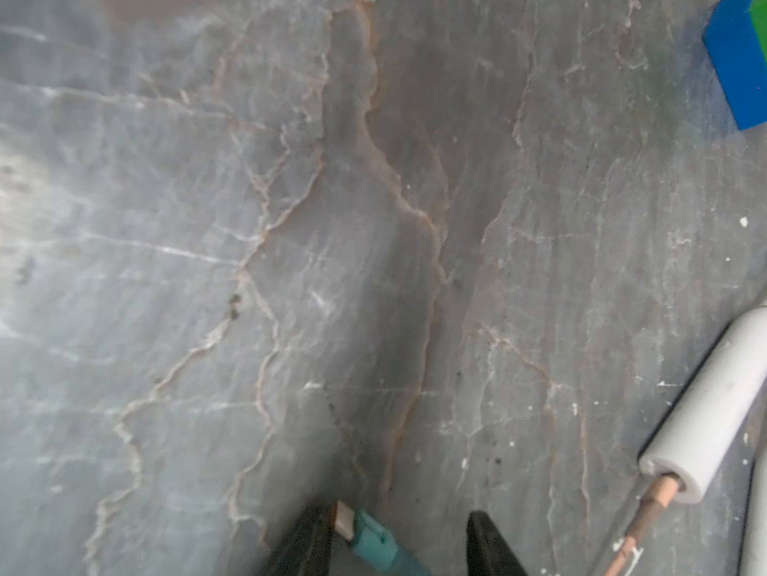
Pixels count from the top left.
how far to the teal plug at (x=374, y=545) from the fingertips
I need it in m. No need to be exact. ~0.01 m
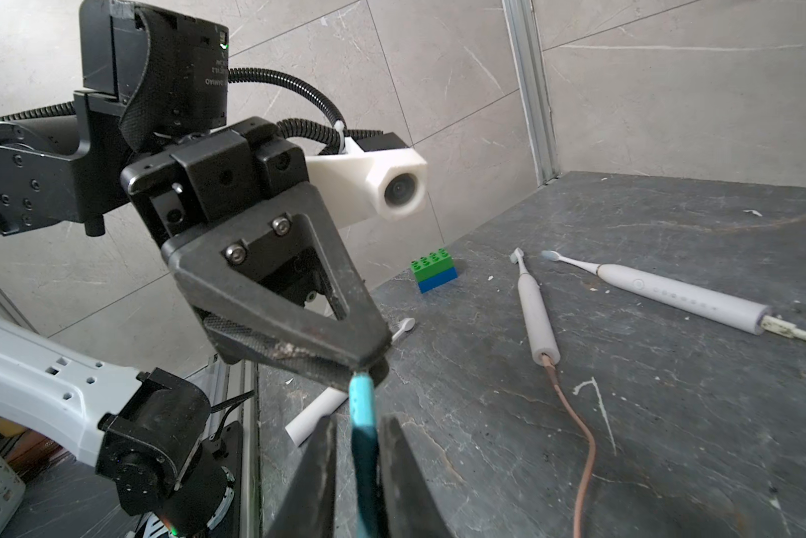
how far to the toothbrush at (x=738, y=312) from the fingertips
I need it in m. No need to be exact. ~0.37 m
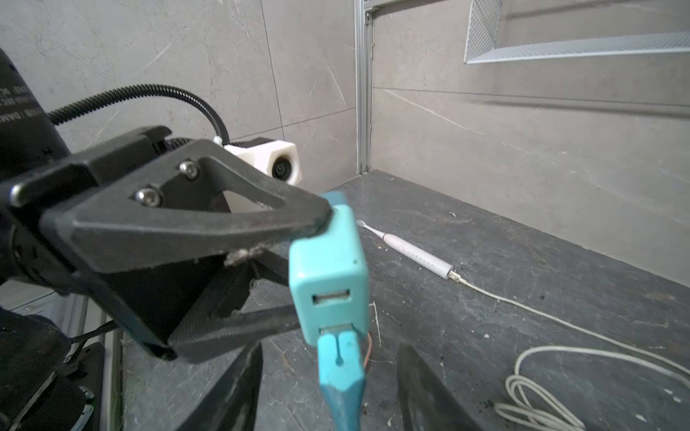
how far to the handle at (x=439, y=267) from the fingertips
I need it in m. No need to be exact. ~0.36 m
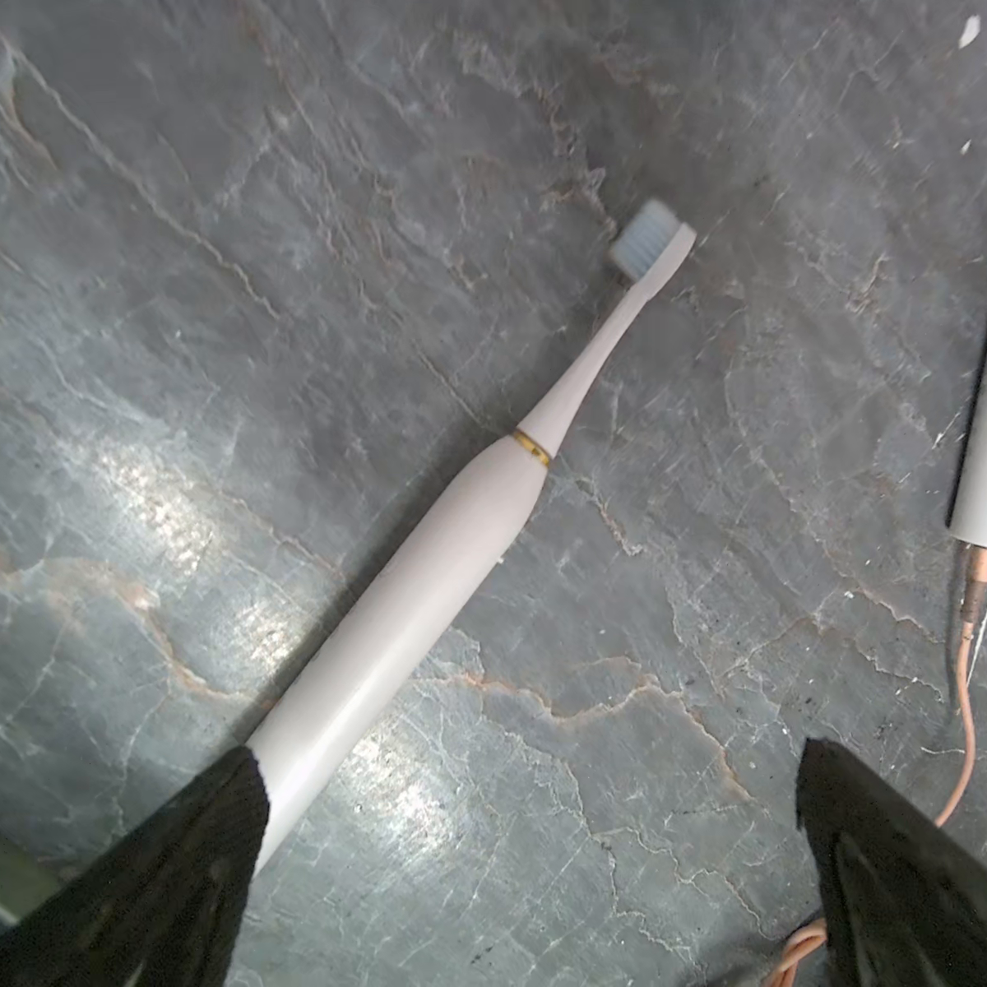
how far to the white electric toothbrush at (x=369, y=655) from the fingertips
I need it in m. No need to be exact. ~0.07 m
